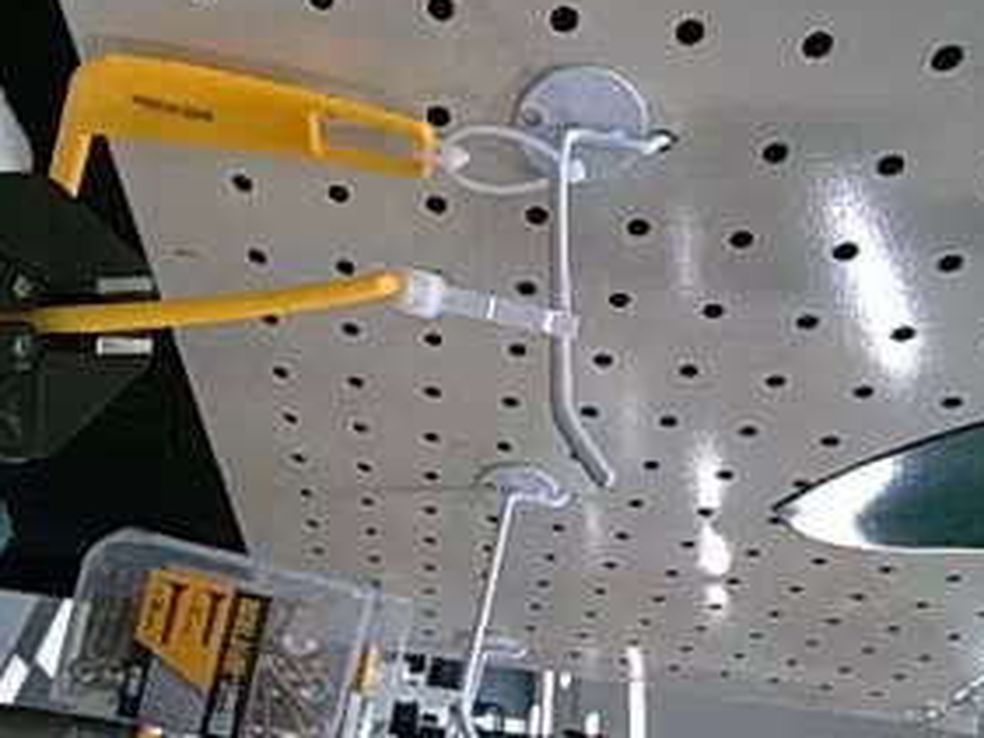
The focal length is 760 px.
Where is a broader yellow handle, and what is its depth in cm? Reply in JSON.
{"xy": [138, 99], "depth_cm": 19.1}
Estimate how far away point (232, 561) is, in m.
0.276
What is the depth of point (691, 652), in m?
0.442
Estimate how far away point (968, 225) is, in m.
0.202
